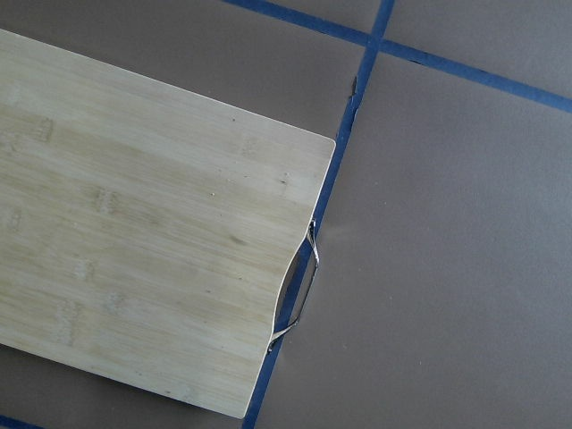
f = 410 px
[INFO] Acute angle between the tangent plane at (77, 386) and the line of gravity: 90 degrees
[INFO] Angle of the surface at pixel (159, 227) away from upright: 89 degrees
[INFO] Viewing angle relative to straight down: 5 degrees
